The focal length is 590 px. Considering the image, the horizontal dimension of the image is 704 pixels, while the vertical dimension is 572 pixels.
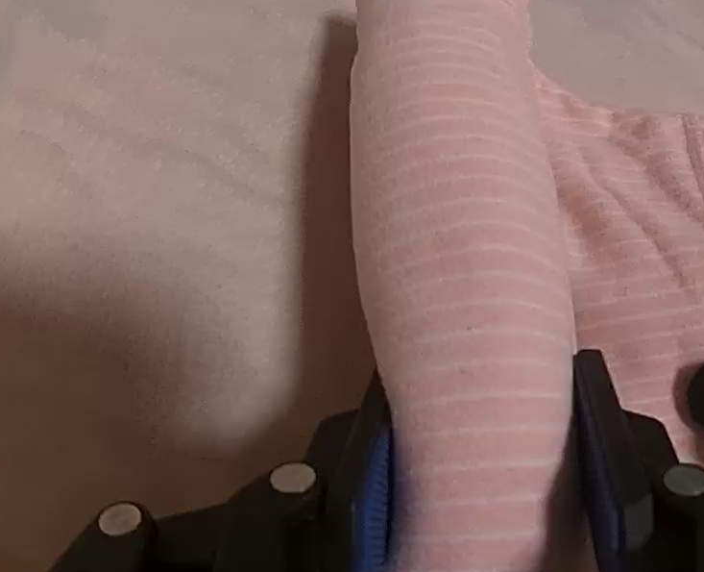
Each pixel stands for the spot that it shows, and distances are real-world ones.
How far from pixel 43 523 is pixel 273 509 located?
0.150 feet

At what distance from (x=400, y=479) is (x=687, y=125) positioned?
0.133m

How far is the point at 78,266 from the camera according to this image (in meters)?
0.105

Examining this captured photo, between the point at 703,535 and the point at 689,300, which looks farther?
the point at 689,300

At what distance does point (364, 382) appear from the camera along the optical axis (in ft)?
0.387

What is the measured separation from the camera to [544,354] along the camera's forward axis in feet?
0.314

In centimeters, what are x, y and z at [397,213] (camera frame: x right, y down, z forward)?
(0.8, -1.3, 10.5)

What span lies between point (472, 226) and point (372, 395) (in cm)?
3.4

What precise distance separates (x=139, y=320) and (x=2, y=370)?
29 mm

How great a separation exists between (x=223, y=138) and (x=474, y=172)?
5.6cm

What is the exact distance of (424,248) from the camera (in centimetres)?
10.1

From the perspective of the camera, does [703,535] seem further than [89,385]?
No

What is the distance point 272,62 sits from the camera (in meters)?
0.137

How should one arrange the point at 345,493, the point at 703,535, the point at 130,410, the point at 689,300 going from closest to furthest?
the point at 703,535 → the point at 345,493 → the point at 130,410 → the point at 689,300

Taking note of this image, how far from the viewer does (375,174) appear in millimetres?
109

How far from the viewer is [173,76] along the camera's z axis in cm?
12.5

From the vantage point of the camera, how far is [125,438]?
0.098m

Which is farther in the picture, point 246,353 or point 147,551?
point 246,353

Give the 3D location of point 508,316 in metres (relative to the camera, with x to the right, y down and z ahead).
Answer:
(0.026, 0.005, 0.096)

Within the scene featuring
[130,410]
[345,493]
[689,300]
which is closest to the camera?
[345,493]

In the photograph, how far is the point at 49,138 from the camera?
0.359ft

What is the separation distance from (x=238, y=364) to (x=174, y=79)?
64mm

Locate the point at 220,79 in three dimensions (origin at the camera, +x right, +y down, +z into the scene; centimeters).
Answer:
(-3.2, -4.6, 13.0)
